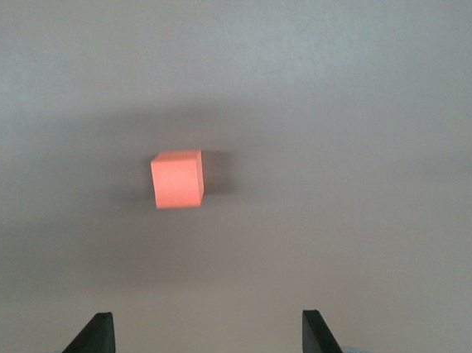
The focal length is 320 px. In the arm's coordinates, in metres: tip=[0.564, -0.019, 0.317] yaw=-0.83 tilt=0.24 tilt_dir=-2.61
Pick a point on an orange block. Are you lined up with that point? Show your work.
Orange block: pixel (176, 169)
Going straight down, the gripper lands at: (230, 164)
Offset right in the picture ≈ -0.067 m
Offset up in the picture ≈ 0.008 m
Picture right, in the arm's axes = (cos(yaw), sin(yaw)) = (cos(-0.83), sin(-0.83)) = (0.675, -0.738)
Picture up, in the arm's axes = (-sin(yaw), cos(yaw)) = (0.738, 0.675)
Move = offset right · picture right + offset up · picture up = -0.067 · (0.675, -0.738) + 0.008 · (0.738, 0.675) = (-0.039, 0.055) m
Target = tip + move = (0.564, -0.019) + (-0.039, 0.055) = (0.525, 0.036) m
Distance to move = √((-0.039)² + 0.055²) = 0.067 m
Lined up (within 0.02 m)? 0.067 ≥ 0.02, so no
